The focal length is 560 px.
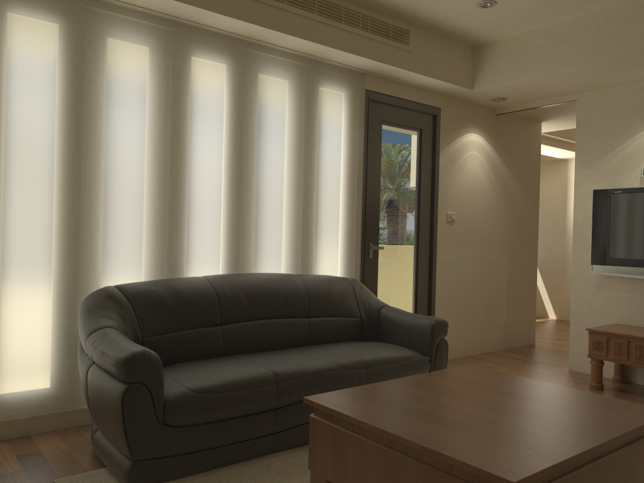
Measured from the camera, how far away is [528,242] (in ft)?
21.1

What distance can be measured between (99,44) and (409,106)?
2.77 metres

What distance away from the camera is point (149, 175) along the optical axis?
142 inches

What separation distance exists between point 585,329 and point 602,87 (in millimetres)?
2200

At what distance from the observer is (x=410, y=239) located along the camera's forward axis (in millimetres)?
5269

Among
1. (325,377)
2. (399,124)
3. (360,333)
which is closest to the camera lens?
(325,377)

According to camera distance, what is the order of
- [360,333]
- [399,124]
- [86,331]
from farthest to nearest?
[399,124]
[360,333]
[86,331]

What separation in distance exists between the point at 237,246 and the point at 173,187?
0.63 m

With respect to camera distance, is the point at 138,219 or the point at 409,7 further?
the point at 409,7

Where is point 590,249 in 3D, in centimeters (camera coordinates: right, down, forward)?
(242, 8, 501)

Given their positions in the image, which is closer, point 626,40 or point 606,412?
point 606,412

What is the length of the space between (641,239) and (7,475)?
478 cm

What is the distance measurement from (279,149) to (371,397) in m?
2.29

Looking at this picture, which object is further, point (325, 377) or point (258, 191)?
point (258, 191)

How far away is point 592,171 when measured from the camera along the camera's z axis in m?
5.12

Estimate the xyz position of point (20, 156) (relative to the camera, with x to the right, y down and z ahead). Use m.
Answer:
(-1.70, -0.48, 3.14)

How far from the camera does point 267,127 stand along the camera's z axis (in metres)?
4.16

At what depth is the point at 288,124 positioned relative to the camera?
4.28m

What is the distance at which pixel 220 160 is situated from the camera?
3.92 metres

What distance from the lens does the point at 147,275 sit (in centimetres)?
361

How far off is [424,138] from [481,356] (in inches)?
91.2

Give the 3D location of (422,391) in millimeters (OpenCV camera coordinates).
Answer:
(467, 699, 2597)

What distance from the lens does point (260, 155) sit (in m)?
4.13
